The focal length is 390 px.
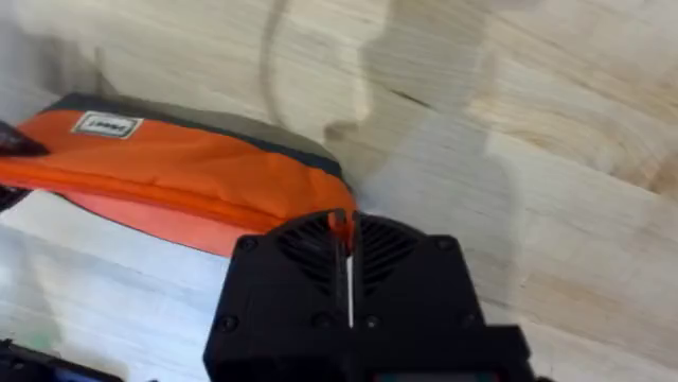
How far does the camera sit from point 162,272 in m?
0.345

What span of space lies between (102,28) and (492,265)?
335mm

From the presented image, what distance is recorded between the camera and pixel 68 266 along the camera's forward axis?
1.150ft

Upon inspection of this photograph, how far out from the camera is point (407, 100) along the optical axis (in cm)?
26.4

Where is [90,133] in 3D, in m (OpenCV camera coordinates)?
(-0.153, -0.032, 0.234)

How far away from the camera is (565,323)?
333 mm

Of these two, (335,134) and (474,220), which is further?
(474,220)

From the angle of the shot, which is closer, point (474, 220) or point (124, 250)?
point (474, 220)

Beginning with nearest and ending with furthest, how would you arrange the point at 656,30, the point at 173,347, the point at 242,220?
the point at 242,220 → the point at 656,30 → the point at 173,347

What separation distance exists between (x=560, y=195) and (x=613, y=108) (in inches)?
2.67

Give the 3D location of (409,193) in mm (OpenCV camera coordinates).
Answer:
(50, 6, 293)

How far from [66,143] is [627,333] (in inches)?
17.65

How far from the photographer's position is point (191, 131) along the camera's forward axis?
0.783 feet

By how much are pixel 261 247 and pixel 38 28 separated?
25.1cm

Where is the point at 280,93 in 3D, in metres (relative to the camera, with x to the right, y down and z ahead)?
(-0.044, -0.064, 0.269)

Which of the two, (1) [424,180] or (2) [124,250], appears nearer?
(1) [424,180]

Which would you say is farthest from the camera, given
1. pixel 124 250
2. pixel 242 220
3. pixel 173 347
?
pixel 173 347

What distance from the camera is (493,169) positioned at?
0.280m

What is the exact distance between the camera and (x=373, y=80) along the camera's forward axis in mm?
260

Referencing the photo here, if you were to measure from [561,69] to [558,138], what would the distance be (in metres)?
0.047

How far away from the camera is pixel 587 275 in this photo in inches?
12.26

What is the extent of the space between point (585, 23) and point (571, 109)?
5.3cm

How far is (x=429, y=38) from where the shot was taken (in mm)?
247
